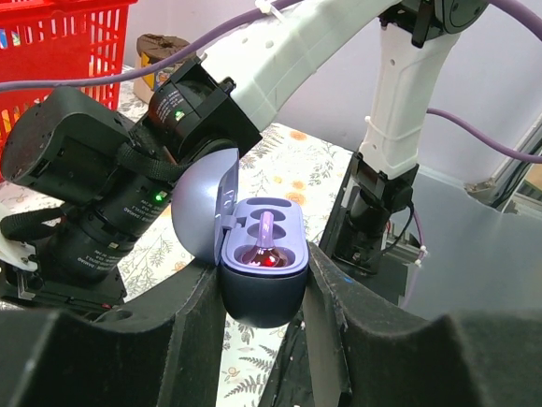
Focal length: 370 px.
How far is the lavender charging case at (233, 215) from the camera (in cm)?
11.4
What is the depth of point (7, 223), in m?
0.271
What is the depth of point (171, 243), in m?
0.496
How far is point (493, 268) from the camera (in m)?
0.609
